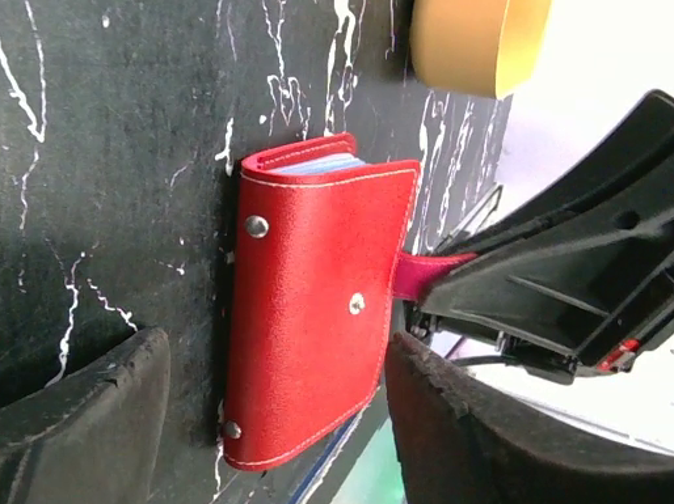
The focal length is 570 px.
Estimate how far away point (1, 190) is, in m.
0.098
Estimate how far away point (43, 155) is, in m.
0.104
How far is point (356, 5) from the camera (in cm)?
20.8
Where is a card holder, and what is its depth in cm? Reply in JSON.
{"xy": [321, 220], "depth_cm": 17.0}
